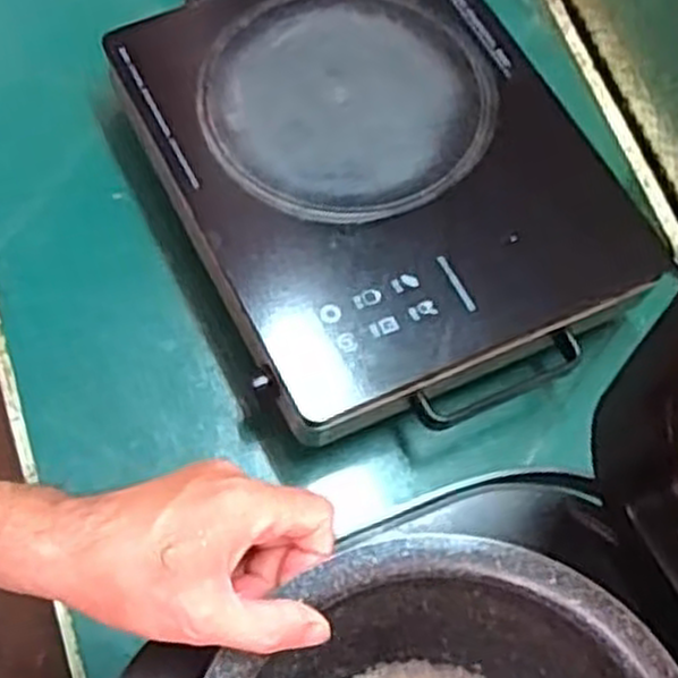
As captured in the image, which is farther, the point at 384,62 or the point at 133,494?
the point at 384,62

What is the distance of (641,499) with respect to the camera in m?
0.456

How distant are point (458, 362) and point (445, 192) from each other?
0.146m

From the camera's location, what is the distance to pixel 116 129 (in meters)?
0.731

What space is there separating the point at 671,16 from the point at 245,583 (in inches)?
26.19

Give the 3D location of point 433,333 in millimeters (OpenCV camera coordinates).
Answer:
(67, 0, 674)

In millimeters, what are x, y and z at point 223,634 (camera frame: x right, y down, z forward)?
(-49, 128, 367)

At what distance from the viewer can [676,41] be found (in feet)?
2.794

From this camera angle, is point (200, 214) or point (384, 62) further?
point (384, 62)

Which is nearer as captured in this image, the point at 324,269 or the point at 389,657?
the point at 389,657

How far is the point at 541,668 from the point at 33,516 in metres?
0.290

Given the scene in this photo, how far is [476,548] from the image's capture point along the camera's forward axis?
1.347ft

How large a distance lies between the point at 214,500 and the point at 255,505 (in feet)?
0.059

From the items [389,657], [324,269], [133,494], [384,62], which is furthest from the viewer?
[384,62]

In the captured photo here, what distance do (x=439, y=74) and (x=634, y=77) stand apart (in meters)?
0.218

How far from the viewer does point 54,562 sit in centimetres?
36.1

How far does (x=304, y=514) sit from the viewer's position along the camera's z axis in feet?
1.304

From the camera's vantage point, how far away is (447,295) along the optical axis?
0.691 m

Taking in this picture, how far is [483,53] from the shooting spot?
2.665 ft

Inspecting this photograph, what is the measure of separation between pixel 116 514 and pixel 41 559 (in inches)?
1.48

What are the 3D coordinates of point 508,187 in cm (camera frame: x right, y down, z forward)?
(12.7, -11.0, 73.6)

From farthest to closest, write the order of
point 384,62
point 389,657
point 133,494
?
point 384,62 > point 389,657 > point 133,494

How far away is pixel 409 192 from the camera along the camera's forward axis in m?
0.734
